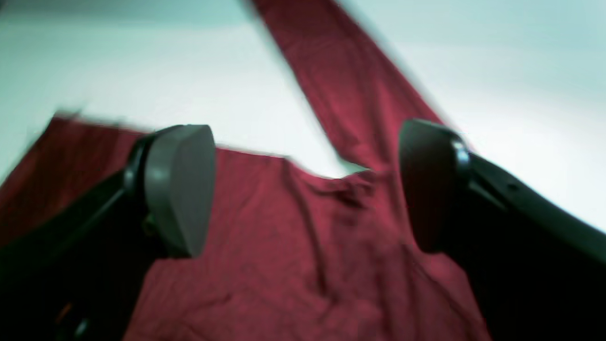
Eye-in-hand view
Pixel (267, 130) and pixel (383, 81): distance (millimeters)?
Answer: I get 148 mm.
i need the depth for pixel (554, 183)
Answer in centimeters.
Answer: About 29.1 cm from the camera.
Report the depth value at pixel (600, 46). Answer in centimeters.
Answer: Approximately 34.5 cm.
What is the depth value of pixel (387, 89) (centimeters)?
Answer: I'd say 36.1 cm.
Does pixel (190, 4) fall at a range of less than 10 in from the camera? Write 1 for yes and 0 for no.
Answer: 0
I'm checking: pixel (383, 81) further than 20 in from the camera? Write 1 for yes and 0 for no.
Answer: 0
